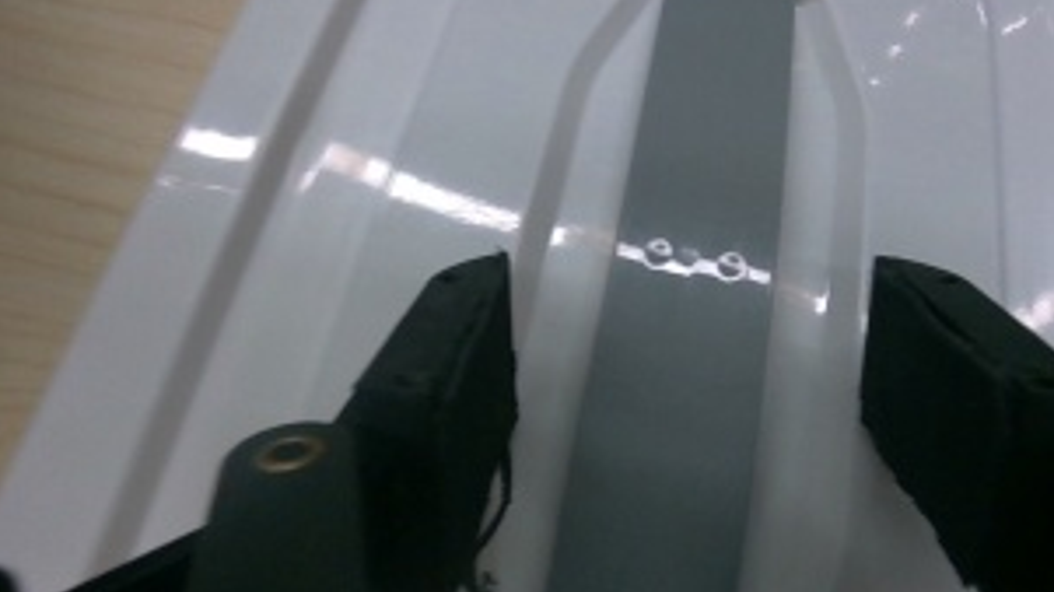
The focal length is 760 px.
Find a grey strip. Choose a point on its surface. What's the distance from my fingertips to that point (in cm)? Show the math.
Where the fingertips would meet: pixel (685, 306), depth ≈ 11.2 cm
Grey strip: pixel (646, 572), depth ≈ 9.2 cm
Forward = object depth − fingertip depth = 9.2 − 11.2 = -2.0 cm
Right of the fingertips ≈ -0.6 cm
Down from the fingertips ≈ 3.1 cm
Straight-line distance = √(forward² + right² + down²) = √((-2.0)² + (-0.6)² + 3.1²) = 3.7 cm
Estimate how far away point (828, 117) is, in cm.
14.4
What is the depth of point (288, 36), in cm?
14.5
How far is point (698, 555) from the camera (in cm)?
9.3
